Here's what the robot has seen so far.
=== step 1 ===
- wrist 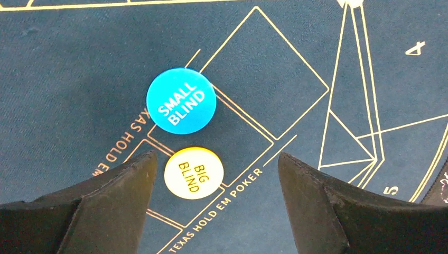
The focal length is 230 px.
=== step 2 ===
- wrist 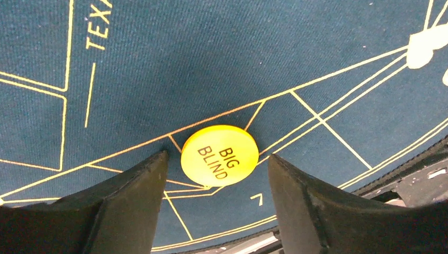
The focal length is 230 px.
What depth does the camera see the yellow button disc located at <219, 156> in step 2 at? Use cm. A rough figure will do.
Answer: About 15 cm from the camera.
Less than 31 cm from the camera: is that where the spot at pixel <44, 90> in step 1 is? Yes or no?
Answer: yes
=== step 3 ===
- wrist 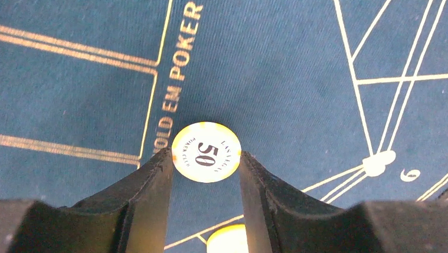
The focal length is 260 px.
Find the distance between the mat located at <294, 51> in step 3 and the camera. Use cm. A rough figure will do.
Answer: I'd say 13 cm.
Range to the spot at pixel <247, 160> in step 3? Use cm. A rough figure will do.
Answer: Somewhere near 12 cm.
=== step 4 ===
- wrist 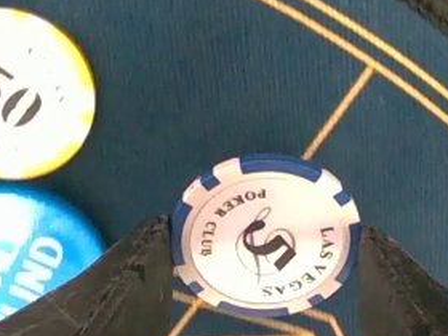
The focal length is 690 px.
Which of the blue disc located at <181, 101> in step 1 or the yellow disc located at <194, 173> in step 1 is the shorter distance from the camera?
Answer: the blue disc
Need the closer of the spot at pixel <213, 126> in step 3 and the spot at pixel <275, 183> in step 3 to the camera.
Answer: The spot at pixel <275, 183> in step 3 is closest.
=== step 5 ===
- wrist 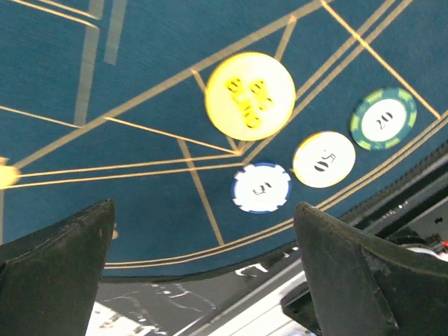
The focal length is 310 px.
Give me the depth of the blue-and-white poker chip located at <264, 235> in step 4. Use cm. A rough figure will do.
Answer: That's 14 cm.
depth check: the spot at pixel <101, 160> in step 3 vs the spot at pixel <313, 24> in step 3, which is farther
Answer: The farther one is the spot at pixel <101, 160> in step 3.
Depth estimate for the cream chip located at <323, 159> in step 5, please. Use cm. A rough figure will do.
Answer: That's 20 cm.
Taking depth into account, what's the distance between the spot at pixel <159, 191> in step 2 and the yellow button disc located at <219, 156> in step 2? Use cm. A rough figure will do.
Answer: Around 4 cm.
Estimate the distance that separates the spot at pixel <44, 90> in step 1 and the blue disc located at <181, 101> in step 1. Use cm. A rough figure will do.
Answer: My estimate is 9 cm.
